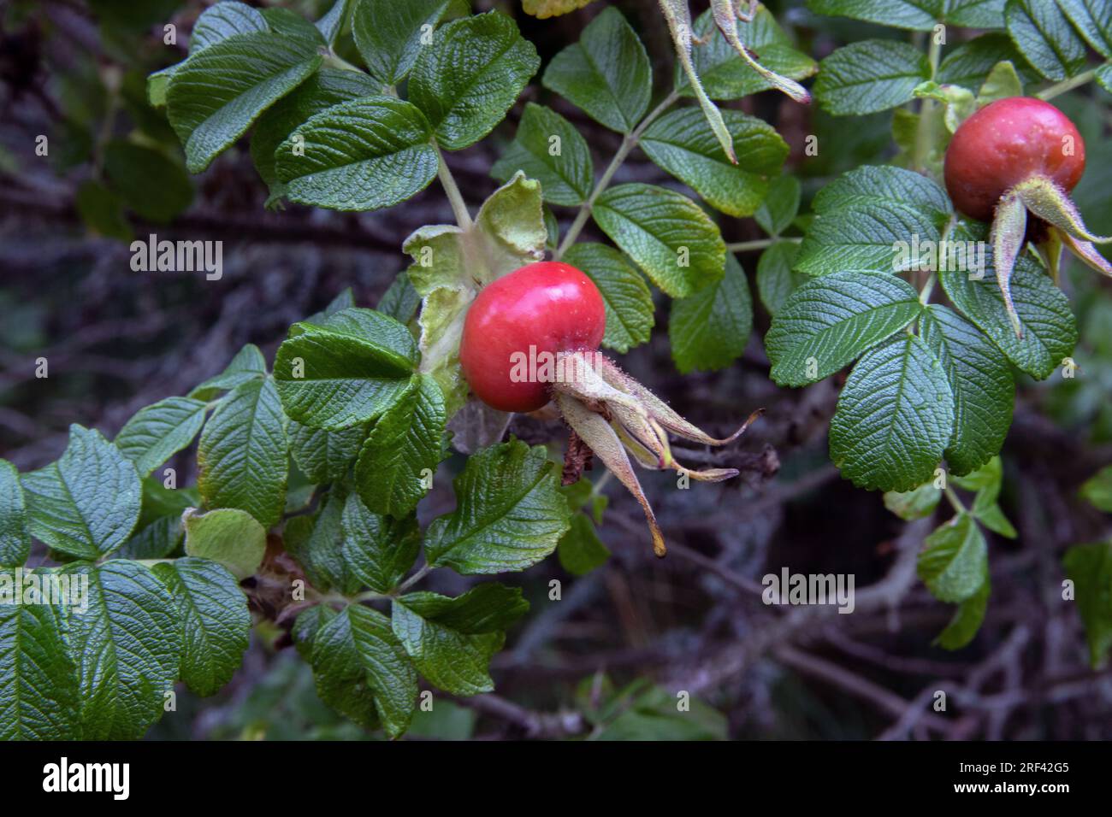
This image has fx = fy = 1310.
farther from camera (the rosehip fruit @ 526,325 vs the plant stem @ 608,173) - The plant stem.
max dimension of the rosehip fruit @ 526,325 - 2.4 centimeters.
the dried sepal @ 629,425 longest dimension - 2.9 centimeters.
